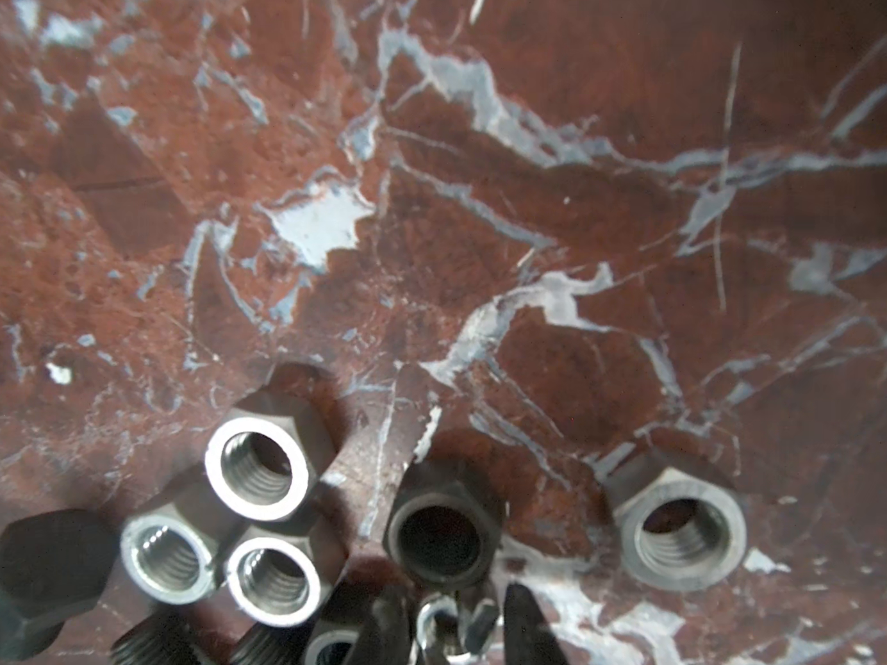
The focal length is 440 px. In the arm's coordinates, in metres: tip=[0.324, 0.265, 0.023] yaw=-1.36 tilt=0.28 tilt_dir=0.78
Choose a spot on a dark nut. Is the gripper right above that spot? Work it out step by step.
Dark nut: pixel (444, 535)
Spot straight below the gripper: (447, 599)
Offset right in the picture ≈ -0.002 m
Offset up in the picture ≈ 0.009 m
Picture right, in the arm's axes = (cos(yaw), sin(yaw)) = (cos(-1.36), sin(-1.36)) = (0.209, -0.978)
Picture up, in the arm's axes = (-sin(yaw), cos(yaw)) = (0.978, 0.209)
Move = offset right * picture right + offset up * picture up = -0.002 * (0.209, -0.978) + 0.009 * (0.978, 0.209) = (0.008, 0.004) m
Target = tip + move = (0.324, 0.265) + (0.008, 0.004) = (0.332, 0.269) m
Length of the move = sqrt(0.008^2 + 0.004^2) = 0.009 m
Lined up (within 0.02 m)? 0.009 < 0.02, so yes
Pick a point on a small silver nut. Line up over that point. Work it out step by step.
Small silver nut: pixel (450, 625)
Spot straight below the gripper: (447, 599)
Offset right in the picture ≈ 0.000 m
Offset up in the picture ≈ -0.009 m
Picture right, in the arm's axes = (cos(yaw), sin(yaw)) = (cos(-1.36), sin(-1.36)) = (0.209, -0.978)
Picture up, in the arm's axes = (-sin(yaw), cos(yaw)) = (0.978, 0.209)
Move = offset right * picture right + offset up * picture up = 0.000 * (0.209, -0.978) + (-0.009) * (0.978, 0.209) = (-0.009, -0.002) m
Target = tip + move = (0.324, 0.265) + (-0.009, -0.002) = (0.315, 0.263) m
Length of the move = sqrt((-0.009)^2 + (-0.002)^2) = 0.009 m
Lined up before the move (within 0.02 m)? 0.009 < 0.02, so yes
